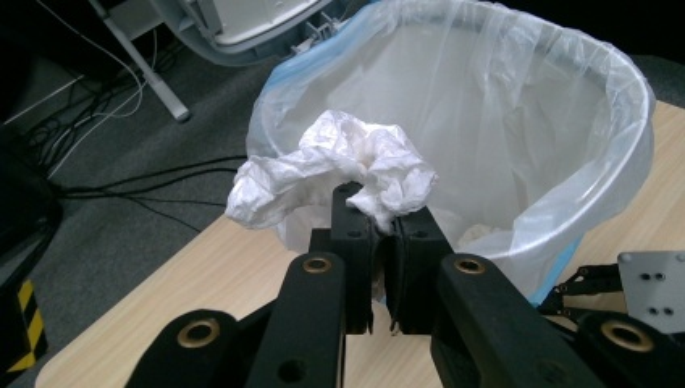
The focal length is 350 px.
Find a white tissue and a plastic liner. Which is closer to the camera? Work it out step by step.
White tissue: at (357, 151), depth: about 11.8 cm
Plastic liner: at (517, 101), depth: about 26.3 cm
Compare the depths: 11.8 < 26.3
Closer to the camera: white tissue
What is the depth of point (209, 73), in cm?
179.4
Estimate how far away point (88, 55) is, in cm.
170.4
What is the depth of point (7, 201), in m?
1.250
